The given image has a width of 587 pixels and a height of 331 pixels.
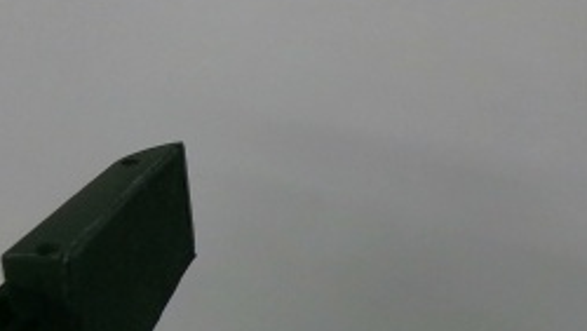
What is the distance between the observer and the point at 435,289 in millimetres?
153

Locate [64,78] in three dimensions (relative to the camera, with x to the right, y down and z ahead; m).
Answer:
(-0.087, -0.034, 0.207)

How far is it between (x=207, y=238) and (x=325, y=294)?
4.1 cm

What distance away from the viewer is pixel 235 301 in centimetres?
15.2

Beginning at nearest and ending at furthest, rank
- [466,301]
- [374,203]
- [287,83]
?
[466,301], [374,203], [287,83]

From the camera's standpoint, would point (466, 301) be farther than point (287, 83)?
No

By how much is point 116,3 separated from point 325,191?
0.137 m

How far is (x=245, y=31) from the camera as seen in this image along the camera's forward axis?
0.228 m

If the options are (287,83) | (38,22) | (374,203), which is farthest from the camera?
(38,22)

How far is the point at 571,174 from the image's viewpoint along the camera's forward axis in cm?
18.0

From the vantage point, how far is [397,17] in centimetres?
23.7

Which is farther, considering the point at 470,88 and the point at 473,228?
the point at 470,88

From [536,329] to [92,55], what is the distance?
7.55 inches

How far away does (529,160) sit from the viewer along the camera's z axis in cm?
18.4

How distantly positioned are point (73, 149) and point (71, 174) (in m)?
0.011

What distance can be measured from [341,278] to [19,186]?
0.107 metres

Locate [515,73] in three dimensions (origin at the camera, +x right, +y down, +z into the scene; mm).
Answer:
(99, -41, 215)

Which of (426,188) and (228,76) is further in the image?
(228,76)

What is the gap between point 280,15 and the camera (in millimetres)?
237

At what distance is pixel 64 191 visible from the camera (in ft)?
0.575

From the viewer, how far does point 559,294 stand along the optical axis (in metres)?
0.152

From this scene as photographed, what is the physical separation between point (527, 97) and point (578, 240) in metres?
0.069

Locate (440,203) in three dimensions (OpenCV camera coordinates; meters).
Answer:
(0.051, 0.013, 0.172)
